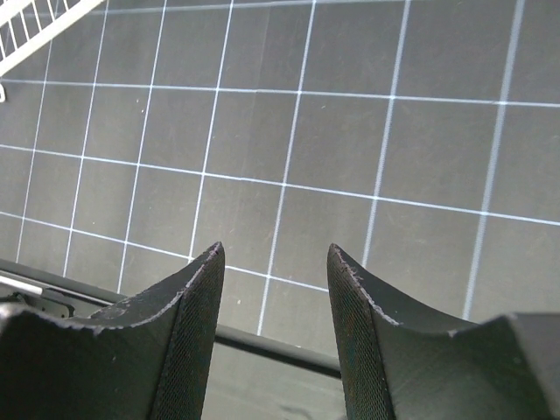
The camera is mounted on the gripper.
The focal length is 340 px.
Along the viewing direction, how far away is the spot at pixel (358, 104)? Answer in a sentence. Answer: The depth is 37.4cm.
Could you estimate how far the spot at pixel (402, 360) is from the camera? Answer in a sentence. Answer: It's 5.7cm away.
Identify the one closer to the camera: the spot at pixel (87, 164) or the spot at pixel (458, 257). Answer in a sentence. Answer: It looks like the spot at pixel (458, 257) is nearer.
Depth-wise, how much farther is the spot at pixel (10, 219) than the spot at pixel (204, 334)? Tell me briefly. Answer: Around 43.9cm, I think.
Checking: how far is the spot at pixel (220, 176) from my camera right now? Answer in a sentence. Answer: It's about 42.5cm away.
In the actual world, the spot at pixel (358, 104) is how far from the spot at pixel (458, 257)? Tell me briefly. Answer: Roughly 19.0cm in a straight line.
